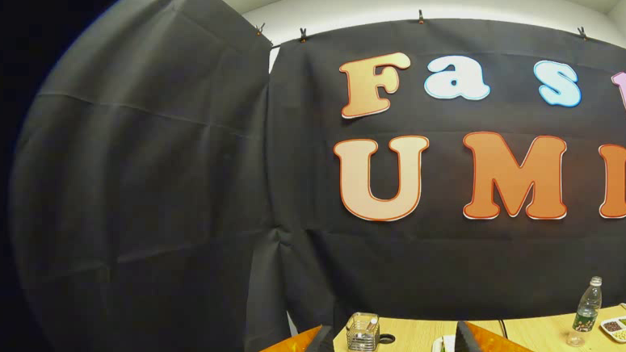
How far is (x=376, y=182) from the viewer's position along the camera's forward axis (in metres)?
0.813

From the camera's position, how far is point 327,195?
0.892m

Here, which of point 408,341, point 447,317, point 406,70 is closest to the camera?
point 408,341

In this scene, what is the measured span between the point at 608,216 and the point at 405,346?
0.833 metres

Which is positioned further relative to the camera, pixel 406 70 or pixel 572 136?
pixel 406 70

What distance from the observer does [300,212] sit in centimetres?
91.4

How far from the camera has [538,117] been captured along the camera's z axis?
1.920ft

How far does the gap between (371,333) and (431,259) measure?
347 mm

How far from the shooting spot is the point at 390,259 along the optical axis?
2.490 feet

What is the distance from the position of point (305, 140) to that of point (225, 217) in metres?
0.428

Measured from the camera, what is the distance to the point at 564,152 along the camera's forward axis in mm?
527

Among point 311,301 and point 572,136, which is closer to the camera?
point 572,136

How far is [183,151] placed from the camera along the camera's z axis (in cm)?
61.3

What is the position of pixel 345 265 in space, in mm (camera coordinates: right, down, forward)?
(101, 345, 833)

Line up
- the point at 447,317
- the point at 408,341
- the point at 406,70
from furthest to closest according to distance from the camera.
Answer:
the point at 406,70 → the point at 447,317 → the point at 408,341

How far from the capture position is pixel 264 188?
2.879ft

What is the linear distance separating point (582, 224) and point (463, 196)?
17.48 inches

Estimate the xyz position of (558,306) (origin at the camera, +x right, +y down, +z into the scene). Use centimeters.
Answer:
(77.9, 47.0, 44.7)

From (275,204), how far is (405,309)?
0.611 metres

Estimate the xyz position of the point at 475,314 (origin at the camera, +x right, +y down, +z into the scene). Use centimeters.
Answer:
(50.0, 50.5, 59.4)

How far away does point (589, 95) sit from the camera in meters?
0.484

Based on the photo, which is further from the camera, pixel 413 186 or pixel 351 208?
pixel 351 208

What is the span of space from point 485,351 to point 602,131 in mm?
1008
